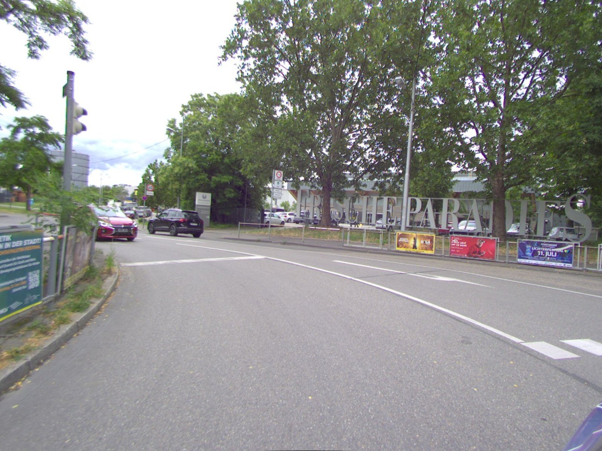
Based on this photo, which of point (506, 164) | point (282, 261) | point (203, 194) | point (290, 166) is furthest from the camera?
point (203, 194)

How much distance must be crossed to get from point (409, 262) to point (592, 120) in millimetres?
9323

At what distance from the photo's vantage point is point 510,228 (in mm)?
21909

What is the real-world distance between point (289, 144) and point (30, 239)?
1847 centimetres

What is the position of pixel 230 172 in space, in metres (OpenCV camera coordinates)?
(-6.77, -4.91, 35.92)

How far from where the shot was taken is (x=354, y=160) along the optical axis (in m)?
25.0

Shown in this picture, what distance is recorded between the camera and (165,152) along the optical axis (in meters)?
38.3

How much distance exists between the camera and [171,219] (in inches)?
895

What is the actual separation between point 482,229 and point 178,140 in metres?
27.7

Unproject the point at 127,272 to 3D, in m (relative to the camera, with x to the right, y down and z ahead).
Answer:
(-3.81, 1.00, 8.31)

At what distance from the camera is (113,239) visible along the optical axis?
16.3m

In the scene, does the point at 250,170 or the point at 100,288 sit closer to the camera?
the point at 100,288

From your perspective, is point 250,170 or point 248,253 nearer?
point 248,253

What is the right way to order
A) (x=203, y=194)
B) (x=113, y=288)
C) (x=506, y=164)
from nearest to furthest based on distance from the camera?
1. (x=113, y=288)
2. (x=506, y=164)
3. (x=203, y=194)

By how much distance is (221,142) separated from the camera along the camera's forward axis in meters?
35.1

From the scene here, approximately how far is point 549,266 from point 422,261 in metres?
5.13

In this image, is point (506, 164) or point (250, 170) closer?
point (506, 164)

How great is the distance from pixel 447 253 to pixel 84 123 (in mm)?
14809

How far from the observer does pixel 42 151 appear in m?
52.7

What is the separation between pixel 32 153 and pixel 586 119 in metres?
58.6

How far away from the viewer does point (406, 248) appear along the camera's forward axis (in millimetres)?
17609

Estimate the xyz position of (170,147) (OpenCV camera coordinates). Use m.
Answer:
(-13.34, -7.72, 38.46)

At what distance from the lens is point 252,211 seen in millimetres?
39893
